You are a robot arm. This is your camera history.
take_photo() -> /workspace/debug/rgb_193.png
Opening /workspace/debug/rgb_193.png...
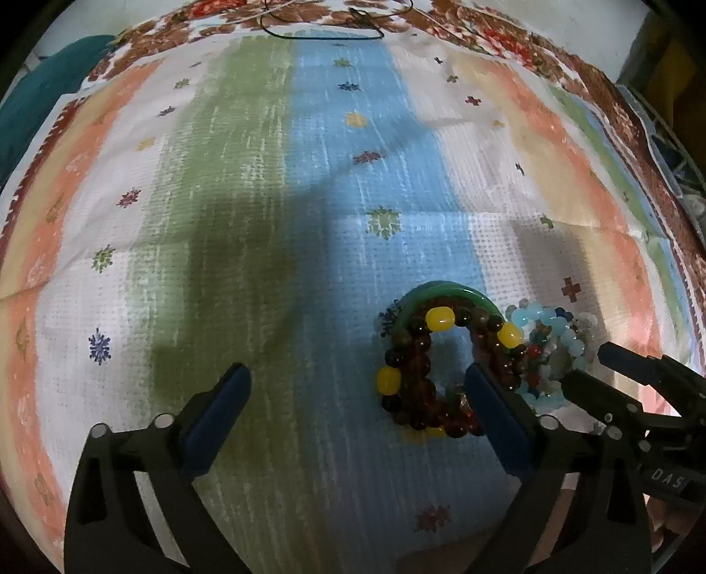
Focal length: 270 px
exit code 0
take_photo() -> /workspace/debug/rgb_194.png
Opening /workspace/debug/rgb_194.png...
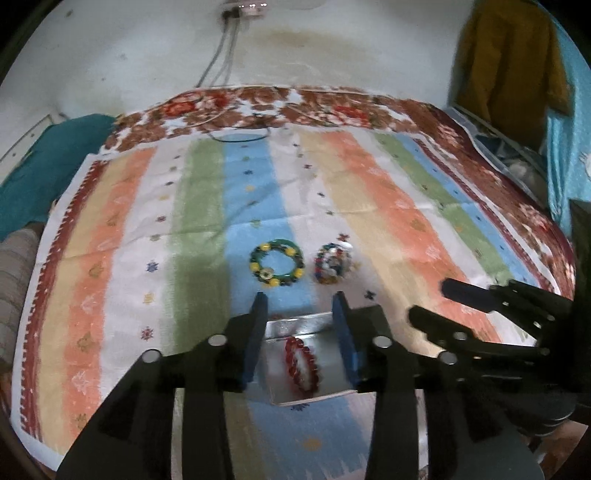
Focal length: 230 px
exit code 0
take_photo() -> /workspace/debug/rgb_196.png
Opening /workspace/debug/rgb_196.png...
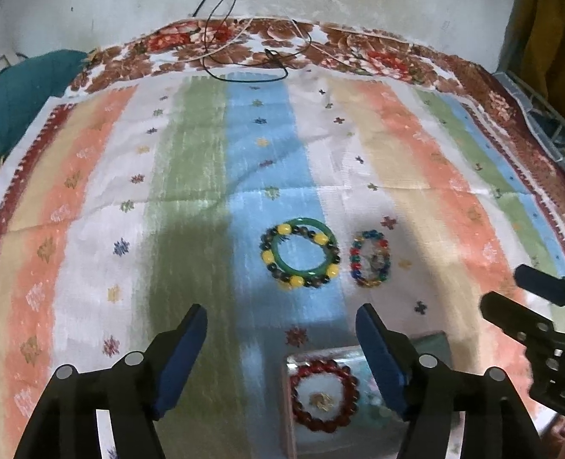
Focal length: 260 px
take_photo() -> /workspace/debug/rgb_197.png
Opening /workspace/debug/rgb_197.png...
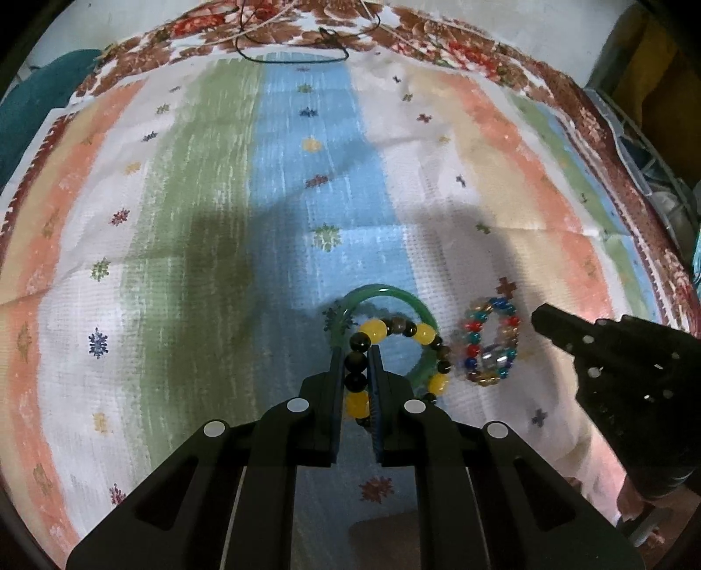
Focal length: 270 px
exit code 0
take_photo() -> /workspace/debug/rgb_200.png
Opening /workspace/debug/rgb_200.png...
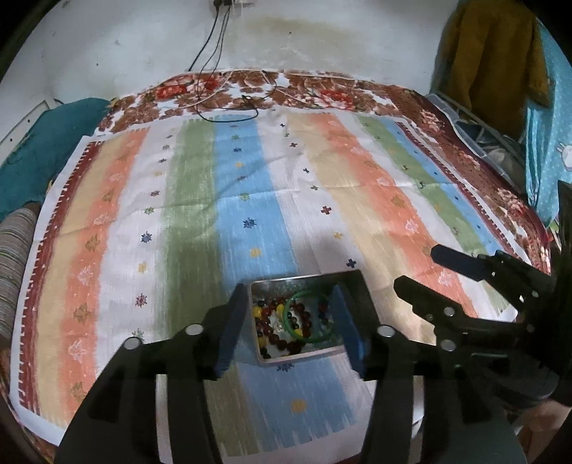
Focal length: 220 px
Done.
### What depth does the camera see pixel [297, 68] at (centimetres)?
78.9 cm

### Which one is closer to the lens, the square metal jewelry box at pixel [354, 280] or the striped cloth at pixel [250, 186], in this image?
the square metal jewelry box

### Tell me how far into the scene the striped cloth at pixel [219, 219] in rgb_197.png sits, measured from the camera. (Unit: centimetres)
18.4 cm

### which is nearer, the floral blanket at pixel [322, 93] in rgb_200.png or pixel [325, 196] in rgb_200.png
pixel [325, 196] in rgb_200.png

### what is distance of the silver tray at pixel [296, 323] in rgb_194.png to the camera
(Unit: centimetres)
24.7 cm

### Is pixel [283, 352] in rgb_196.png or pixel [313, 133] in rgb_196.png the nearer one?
pixel [283, 352] in rgb_196.png

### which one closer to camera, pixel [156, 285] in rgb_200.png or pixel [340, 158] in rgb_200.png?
pixel [156, 285] in rgb_200.png

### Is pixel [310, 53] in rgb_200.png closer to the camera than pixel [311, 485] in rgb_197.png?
no

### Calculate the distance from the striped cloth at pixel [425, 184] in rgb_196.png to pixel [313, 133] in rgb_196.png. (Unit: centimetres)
20.3 cm

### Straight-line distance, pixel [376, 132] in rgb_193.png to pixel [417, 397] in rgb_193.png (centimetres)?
19.0 cm

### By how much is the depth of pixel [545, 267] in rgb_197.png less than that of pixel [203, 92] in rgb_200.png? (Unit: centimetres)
45.2 cm

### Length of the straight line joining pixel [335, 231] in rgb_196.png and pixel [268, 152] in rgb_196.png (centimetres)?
16.0 cm

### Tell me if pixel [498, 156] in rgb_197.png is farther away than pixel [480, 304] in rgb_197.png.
yes

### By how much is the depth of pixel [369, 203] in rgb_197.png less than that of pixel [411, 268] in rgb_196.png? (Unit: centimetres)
7.4 cm

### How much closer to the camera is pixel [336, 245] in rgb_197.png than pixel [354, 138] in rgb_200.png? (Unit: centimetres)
42.3 cm

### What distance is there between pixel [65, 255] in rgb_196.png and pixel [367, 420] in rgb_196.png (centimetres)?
38.7 cm

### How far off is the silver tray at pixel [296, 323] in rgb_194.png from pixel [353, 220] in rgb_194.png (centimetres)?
24.7 cm

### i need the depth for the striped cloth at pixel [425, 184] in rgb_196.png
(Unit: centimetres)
37.1 cm

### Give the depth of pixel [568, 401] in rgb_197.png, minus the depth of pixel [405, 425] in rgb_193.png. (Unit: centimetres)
5.2 cm

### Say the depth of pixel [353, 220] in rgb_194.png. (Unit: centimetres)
42.4 cm

